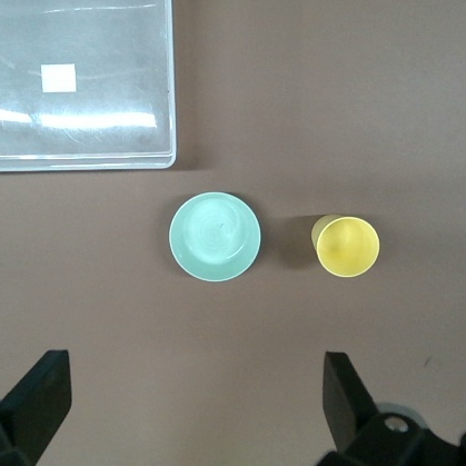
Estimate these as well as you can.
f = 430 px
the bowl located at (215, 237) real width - 12 cm
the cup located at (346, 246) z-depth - 59 cm
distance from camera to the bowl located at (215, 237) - 61 cm
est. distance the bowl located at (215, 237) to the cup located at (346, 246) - 18 cm
